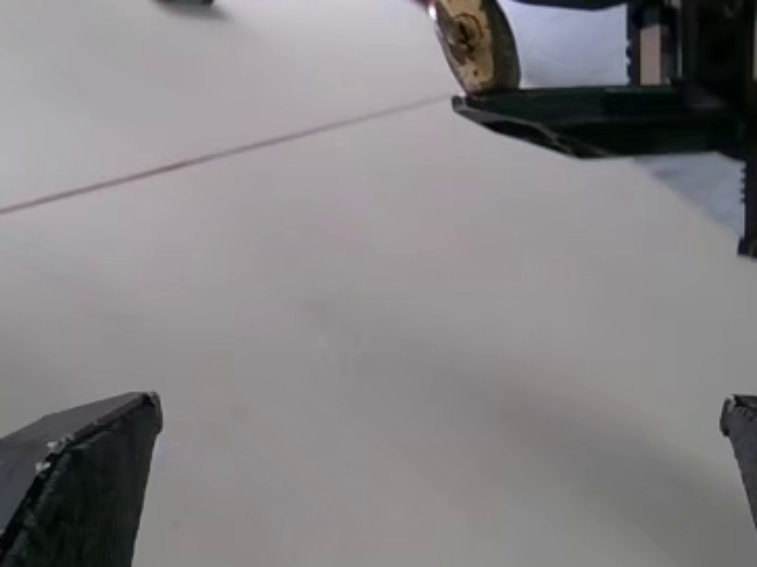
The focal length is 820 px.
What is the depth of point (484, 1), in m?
0.180
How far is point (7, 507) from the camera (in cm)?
6.9
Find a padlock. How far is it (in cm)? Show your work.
Position in the image: (478, 32)
Opposite edges: (440, 44), (505, 20)
Apparent size = √((505 - 440)² + (44 - 20)²) = 69 px
Physical size ≈ 1.5 cm
Distance = focal length × physical size / apparent size = 820 × 1.5 / 69 = 17.8 cm
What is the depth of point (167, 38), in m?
0.443
